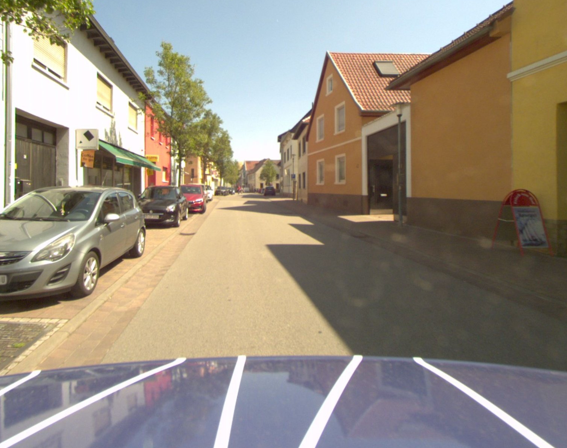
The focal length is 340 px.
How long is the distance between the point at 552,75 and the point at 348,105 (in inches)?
488

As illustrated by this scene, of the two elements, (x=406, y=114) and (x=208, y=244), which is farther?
(x=406, y=114)

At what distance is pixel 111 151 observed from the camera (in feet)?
41.8

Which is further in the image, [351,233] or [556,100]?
[351,233]

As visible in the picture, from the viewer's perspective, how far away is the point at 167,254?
8.20m

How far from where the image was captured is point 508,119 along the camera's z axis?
8916 mm

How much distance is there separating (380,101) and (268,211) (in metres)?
8.65

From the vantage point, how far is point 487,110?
9527 mm

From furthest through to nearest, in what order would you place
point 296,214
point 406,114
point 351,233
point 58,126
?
1. point 296,214
2. point 406,114
3. point 351,233
4. point 58,126

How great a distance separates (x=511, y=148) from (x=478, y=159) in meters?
1.09

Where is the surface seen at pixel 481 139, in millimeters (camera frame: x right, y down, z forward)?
(5270, -2341, 9825)

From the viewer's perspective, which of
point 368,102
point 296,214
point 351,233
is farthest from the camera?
point 296,214

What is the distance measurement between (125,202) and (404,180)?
1109cm

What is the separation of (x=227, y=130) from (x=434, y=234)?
927 inches

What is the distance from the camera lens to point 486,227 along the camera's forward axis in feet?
32.3

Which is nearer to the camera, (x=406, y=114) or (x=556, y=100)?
(x=556, y=100)

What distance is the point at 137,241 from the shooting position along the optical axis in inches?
274

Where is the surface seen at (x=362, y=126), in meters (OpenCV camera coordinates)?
(3.93, -5.03, 17.77)

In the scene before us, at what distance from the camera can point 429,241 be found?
10.3 m

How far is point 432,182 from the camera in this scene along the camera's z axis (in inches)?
475

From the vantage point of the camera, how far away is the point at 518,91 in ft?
28.1

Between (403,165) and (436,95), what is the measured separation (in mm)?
3254

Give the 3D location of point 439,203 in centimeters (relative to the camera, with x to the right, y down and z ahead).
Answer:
(489, -71, 1172)
